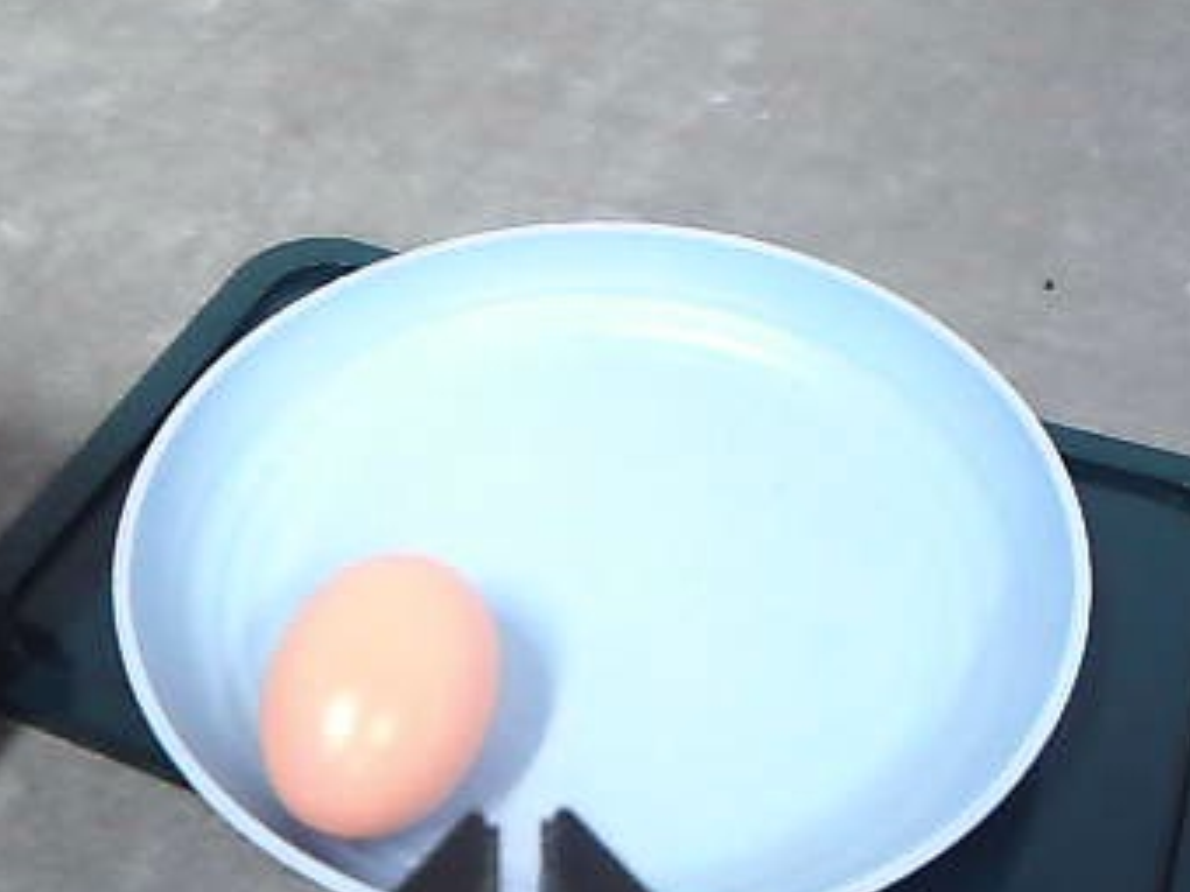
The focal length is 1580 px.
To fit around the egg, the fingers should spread 4 cm.
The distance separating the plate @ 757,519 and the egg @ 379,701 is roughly 11 cm.
